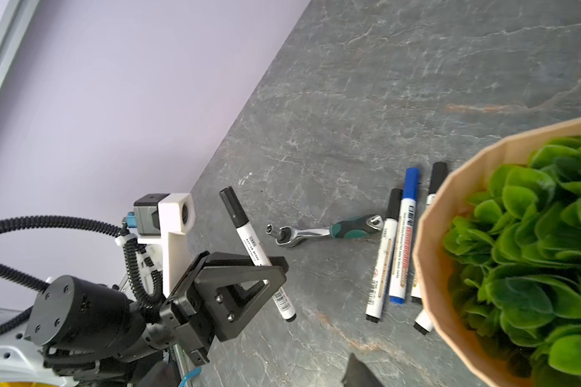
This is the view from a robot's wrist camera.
Question: A point one quarter of the way from the blue cap seen at (x=412, y=174) toward the black cap seen at (x=239, y=224) lies on which side of the blue cap seen at (x=412, y=174), left or right?
[1] left
[2] right
Answer: [1]

Question: Does a leftward nudge carry the blue cap seen at (x=412, y=174) toward the centre or away from the centre of the image?
[1] away from the centre
[2] toward the centre
Answer: [2]

